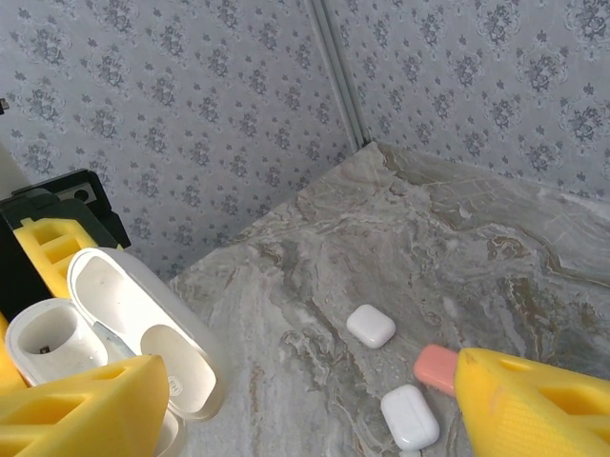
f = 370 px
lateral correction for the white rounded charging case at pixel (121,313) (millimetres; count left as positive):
54
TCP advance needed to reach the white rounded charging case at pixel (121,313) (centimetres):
1.7
